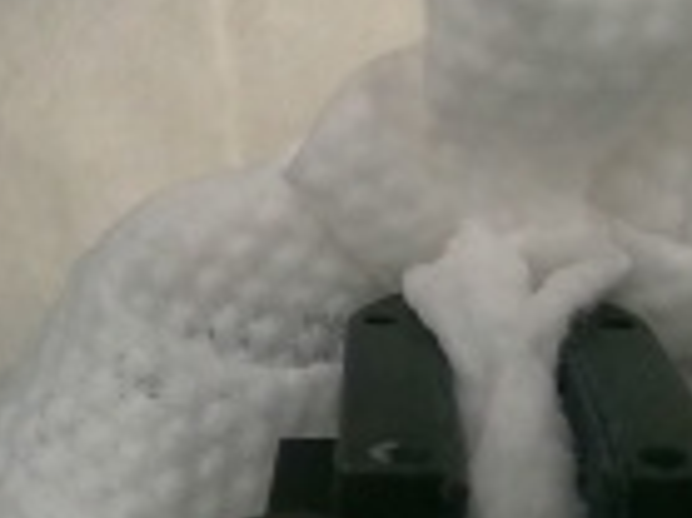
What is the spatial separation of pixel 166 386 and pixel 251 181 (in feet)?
0.064

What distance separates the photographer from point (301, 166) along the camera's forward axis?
0.313 feet

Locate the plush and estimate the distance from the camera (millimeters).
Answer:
(116,22), 128 millimeters

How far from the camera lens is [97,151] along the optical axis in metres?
0.128

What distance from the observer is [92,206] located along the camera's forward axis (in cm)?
12.9

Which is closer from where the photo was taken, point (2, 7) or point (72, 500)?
point (72, 500)

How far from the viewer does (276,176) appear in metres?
0.097

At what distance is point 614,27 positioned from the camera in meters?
0.088

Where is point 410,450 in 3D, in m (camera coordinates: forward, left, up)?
(0.075, -0.005, -0.013)

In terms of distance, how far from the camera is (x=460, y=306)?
0.094 m

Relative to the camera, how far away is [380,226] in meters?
0.098

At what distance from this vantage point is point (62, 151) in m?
0.130

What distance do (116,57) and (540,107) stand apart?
0.056 metres

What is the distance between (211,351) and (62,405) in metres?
0.013

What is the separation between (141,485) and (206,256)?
0.81 inches

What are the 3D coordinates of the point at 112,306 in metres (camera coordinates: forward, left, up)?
(0.094, 0.020, -0.004)
